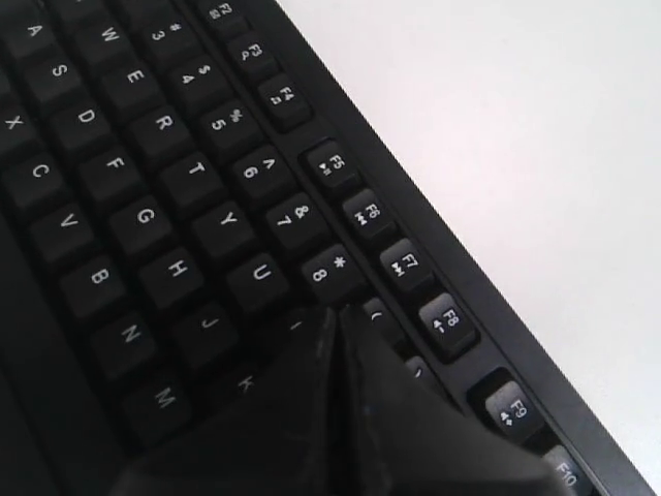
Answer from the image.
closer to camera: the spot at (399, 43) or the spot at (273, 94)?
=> spot at (273, 94)
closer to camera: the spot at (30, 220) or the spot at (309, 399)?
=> spot at (309, 399)
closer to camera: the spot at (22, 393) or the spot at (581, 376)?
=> spot at (22, 393)
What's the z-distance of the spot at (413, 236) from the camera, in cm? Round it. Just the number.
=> 15
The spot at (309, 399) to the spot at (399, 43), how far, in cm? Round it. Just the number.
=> 16
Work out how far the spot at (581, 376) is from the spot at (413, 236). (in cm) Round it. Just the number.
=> 7
